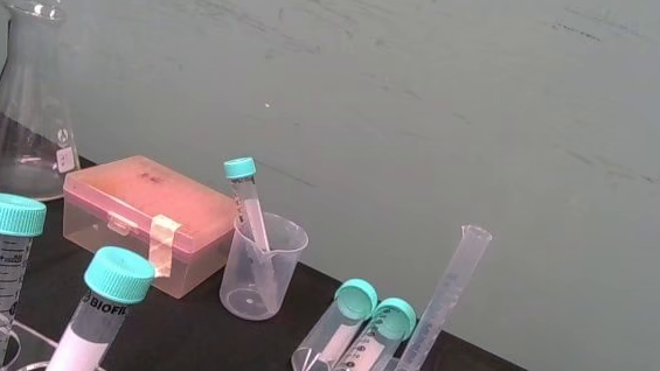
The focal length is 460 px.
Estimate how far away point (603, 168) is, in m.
0.56
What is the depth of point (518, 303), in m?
0.66
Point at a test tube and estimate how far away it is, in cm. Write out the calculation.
Pixel: (333, 333)
Edges: (318, 321), (349, 343)
Apparent span = √((349 − 318)² + (343 − 321)²) = 38 px
Physical span ≈ 3.0 cm
Distance from the camera = focal length × physical span / apparent span = 460 × 3.0 / 38 = 36.3 cm
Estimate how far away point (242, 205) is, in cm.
33.8
